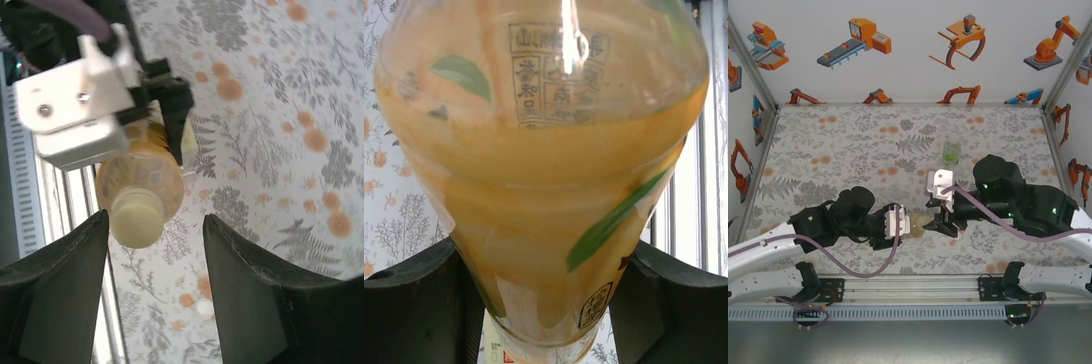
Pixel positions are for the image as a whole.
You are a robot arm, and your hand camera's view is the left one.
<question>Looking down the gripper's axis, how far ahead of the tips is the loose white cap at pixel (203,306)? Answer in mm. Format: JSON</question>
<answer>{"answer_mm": 62}</answer>
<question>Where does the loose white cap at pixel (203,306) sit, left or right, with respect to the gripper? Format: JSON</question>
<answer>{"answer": "right"}</answer>
